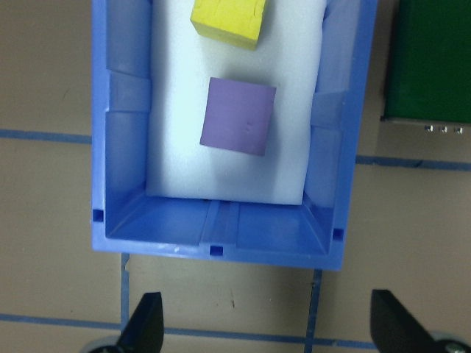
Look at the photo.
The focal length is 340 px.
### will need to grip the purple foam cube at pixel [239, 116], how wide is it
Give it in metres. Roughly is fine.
~0.06 m.

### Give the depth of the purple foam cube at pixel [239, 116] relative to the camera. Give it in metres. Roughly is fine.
~0.29 m.

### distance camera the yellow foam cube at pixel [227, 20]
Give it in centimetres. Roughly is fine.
~28 cm.

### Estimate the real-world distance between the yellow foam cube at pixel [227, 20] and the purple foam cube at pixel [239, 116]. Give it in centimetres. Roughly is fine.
~8 cm.

